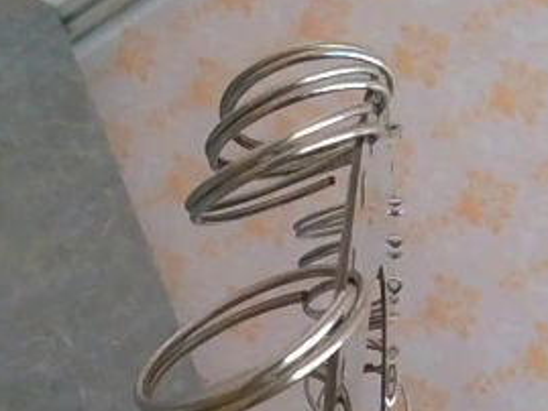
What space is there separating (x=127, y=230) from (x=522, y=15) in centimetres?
38.3

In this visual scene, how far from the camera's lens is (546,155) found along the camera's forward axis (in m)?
0.68

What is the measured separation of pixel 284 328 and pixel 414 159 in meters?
0.19

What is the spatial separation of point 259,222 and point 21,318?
0.949ft

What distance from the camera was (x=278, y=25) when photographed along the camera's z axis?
77.5 cm

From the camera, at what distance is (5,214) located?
0.57 m

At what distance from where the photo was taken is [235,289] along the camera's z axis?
2.512 ft

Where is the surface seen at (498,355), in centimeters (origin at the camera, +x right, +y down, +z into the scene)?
(19.1, 12.8, 67.2)

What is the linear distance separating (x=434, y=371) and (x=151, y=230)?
31.1 centimetres

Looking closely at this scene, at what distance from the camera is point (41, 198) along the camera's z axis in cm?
61.7

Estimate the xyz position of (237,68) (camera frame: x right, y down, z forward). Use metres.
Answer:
(-0.035, -0.128, 0.789)

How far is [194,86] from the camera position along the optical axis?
80.3 centimetres

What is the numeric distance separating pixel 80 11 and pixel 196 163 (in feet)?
0.63

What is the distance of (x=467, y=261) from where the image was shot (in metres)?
0.69

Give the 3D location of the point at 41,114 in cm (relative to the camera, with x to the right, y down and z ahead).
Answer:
(-19.0, -7.3, 67.4)

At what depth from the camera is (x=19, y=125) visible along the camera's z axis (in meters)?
0.64

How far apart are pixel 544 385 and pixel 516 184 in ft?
0.56

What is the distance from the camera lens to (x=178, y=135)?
80.5cm
